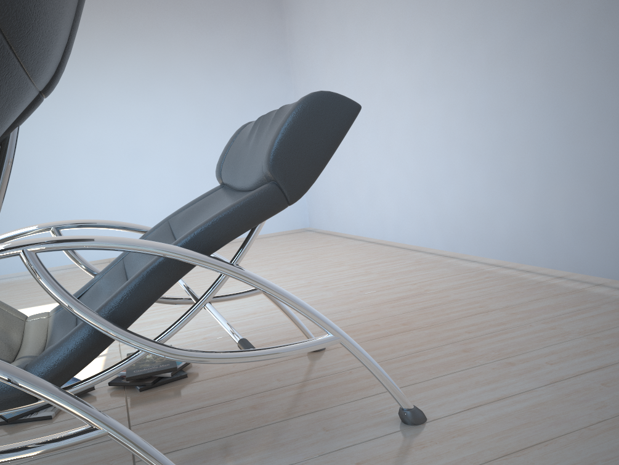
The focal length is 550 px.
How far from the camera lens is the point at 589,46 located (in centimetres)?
263

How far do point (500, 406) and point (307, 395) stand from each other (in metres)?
0.62

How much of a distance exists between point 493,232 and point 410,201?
984 mm

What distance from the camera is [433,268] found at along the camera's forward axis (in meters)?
3.63

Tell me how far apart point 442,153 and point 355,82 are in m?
1.44

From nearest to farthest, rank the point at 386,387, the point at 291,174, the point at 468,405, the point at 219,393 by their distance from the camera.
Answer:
the point at 291,174 → the point at 386,387 → the point at 468,405 → the point at 219,393

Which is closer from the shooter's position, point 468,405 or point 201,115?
point 468,405

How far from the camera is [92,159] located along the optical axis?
5.71 metres

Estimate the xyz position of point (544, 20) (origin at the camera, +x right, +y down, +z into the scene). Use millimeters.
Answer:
(1225, -1104, 2857)

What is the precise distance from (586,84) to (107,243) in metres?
2.43

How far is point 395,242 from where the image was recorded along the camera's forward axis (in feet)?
15.4

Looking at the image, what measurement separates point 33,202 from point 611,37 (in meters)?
5.20

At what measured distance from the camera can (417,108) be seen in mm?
4065

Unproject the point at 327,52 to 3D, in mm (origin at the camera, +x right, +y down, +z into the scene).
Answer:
(176, -1774, 5401)

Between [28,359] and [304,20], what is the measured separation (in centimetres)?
515

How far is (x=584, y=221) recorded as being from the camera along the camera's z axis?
2806mm

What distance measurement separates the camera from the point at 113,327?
1257 millimetres

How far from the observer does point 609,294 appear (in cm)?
260

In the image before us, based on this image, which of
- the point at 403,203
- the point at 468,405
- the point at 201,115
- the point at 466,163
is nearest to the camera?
the point at 468,405

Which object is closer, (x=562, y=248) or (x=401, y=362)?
(x=401, y=362)

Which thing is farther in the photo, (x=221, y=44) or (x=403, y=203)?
(x=221, y=44)

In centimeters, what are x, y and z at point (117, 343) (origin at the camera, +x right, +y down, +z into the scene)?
(-96, 55, 272)

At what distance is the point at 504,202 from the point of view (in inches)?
132
